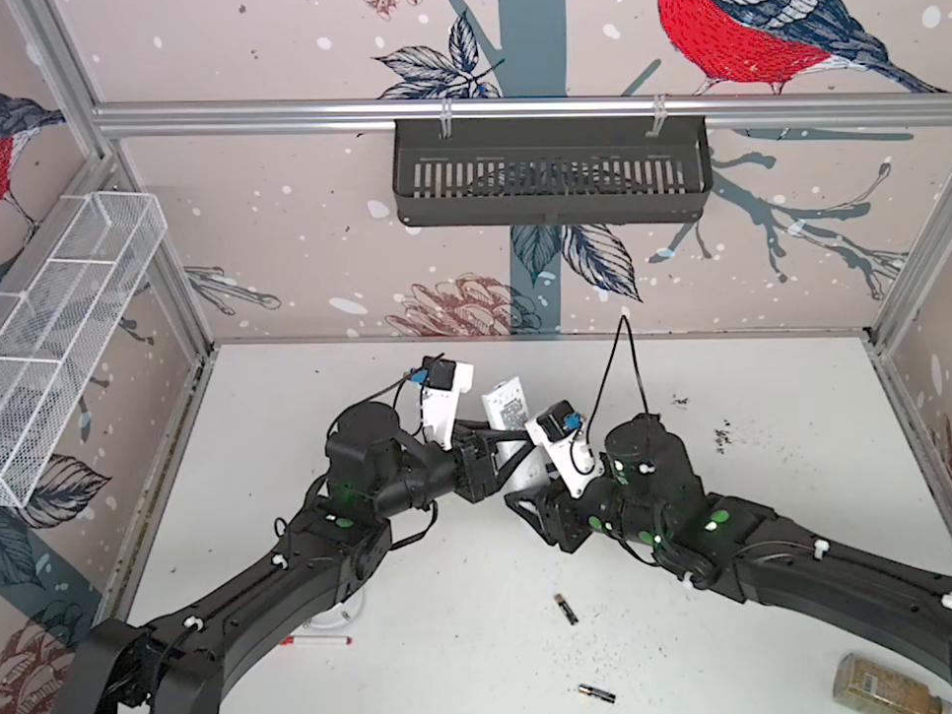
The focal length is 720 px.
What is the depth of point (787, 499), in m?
1.053
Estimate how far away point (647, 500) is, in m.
0.635
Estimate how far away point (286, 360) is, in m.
1.245
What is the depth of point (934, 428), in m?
1.140
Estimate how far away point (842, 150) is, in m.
1.036
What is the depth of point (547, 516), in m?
0.732
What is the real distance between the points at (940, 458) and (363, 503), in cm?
93.3
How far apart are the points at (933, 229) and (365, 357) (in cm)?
93.2
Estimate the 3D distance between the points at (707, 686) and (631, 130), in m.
0.720
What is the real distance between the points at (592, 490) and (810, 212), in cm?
66.3
